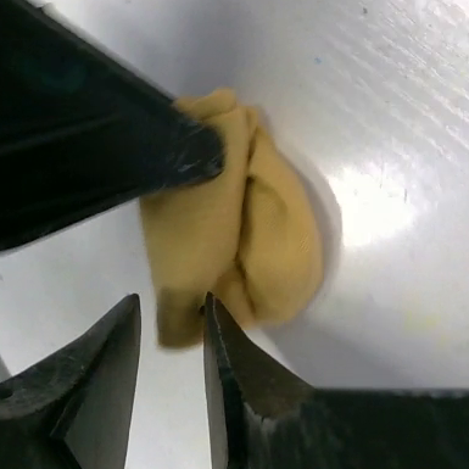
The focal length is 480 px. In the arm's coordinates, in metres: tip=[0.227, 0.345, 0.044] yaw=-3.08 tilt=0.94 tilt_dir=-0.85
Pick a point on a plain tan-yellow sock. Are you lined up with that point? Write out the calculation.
Plain tan-yellow sock: at (235, 236)
Where the gripper would land if lowered straight down: (185, 304)
Gap right in the image ≈ 0.010 m
Gap up in the image ≈ 0.021 m
Image right, in the arm's axes = (cos(yaw), sin(yaw)) = (cos(-3.08), sin(-3.08)) = (-0.998, -0.062)
Image up, in the arm's axes = (-sin(yaw), cos(yaw)) = (0.062, -0.998)
Move = gap right · image right + gap up · image up = 0.010 · (-0.998, -0.062) + 0.021 · (0.062, -0.998) = (-0.009, -0.022) m
New position = tip + move = (0.227, 0.345) + (-0.009, -0.022) = (0.218, 0.323) m
Length of the move = √((-0.009)² + (-0.022)²) = 0.024 m
Lined up (within 0.02 m)? 0.024 ≥ 0.02, so no
